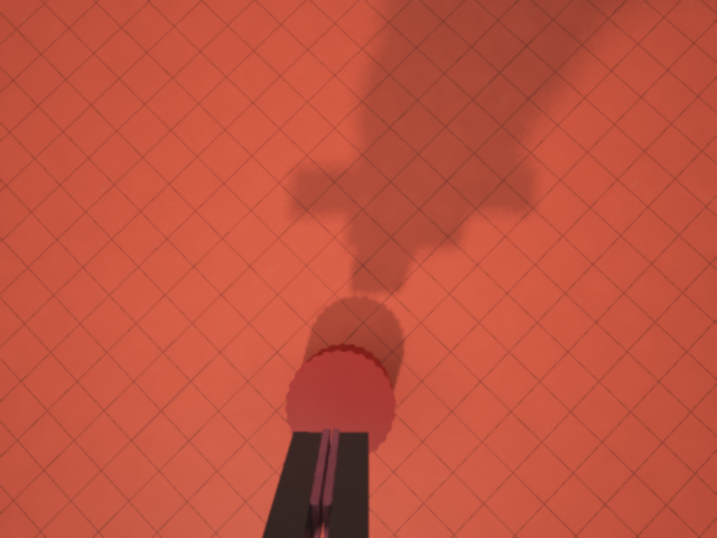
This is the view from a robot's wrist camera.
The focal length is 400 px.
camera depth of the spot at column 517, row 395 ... 0.159 metres.
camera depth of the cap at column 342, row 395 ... 0.139 metres.
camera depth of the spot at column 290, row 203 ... 0.167 metres.
